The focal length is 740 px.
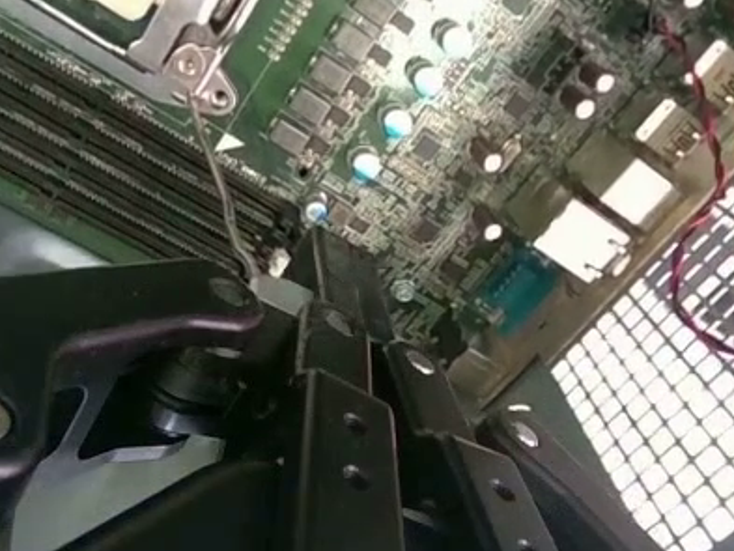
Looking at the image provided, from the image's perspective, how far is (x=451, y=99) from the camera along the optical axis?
22.1 centimetres

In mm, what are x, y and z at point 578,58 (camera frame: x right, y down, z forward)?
(57, -59, 212)

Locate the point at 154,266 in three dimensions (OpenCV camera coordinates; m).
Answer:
(-0.031, -0.001, 0.105)

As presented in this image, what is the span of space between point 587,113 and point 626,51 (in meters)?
0.021

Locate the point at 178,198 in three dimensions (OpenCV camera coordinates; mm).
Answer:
(-58, -23, 222)

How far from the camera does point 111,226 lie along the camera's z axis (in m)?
0.224

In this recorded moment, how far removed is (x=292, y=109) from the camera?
0.209 m

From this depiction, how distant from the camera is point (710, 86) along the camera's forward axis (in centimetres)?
21.3

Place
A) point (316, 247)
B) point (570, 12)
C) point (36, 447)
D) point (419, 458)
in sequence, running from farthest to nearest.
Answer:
point (570, 12) → point (316, 247) → point (419, 458) → point (36, 447)

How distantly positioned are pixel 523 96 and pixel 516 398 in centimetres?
9.0

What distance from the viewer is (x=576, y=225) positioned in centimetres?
21.2

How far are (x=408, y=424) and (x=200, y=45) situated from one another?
13.5cm

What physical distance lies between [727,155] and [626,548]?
0.451 ft

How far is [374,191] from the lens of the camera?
231mm

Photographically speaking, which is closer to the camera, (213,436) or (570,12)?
(213,436)

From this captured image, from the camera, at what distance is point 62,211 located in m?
0.220

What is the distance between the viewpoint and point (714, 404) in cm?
17.2

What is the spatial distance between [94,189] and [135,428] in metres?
0.134

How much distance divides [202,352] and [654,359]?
131 mm

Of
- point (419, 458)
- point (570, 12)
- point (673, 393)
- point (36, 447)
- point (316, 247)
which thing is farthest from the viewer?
point (570, 12)

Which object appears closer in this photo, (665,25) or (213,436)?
(213,436)

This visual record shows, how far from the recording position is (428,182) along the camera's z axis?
23.2cm

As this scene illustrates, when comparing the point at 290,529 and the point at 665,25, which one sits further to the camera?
the point at 665,25
